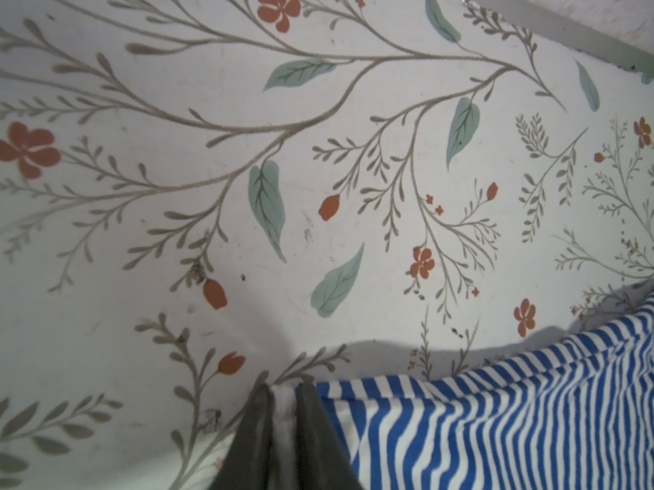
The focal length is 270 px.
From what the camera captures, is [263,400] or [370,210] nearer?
[263,400]

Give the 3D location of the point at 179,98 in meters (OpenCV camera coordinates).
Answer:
(-0.049, -0.046, 0.085)

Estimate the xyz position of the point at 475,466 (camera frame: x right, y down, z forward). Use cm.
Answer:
(6.5, 9.3, 13.5)

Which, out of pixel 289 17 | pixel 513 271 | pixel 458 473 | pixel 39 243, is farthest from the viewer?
pixel 513 271

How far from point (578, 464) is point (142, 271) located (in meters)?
0.23

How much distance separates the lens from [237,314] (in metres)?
0.09

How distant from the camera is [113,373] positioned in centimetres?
7.7

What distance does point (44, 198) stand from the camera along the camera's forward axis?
69mm

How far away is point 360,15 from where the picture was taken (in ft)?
0.38

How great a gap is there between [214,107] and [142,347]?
0.257 ft

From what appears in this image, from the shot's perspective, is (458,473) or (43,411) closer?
(43,411)

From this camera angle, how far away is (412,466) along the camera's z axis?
120mm

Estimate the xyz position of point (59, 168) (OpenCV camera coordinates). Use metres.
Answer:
(-0.079, -0.021, 0.070)

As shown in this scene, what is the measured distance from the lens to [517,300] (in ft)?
0.50

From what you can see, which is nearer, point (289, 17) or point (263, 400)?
point (263, 400)

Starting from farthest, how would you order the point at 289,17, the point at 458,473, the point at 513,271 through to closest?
the point at 513,271
the point at 458,473
the point at 289,17

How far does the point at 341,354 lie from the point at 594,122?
0.19 m

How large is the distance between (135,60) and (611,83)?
25.2 centimetres

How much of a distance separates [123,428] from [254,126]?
0.10m

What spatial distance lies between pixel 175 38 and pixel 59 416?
11.6 cm

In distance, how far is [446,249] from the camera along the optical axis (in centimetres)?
13.3

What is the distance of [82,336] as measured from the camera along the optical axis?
73 millimetres

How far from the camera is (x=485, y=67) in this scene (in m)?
0.14
